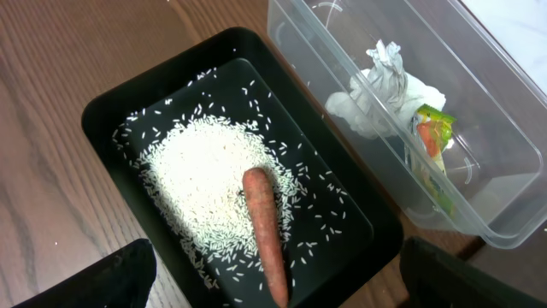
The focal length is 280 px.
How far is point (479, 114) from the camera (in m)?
0.300
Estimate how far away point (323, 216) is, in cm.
28.4
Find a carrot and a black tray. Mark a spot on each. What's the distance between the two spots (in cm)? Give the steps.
Carrot: pixel (257, 186), depth ≈ 25.7 cm
Black tray: pixel (350, 257), depth ≈ 27.7 cm
Offset across the image ≈ 11.7 cm
Depth offset = 27.7 − 25.7 = 2.0 cm
Distance = √(offset across the image² + depth offset²) = √(11.7² + 2.0²) = 11.9 cm
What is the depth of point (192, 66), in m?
0.291
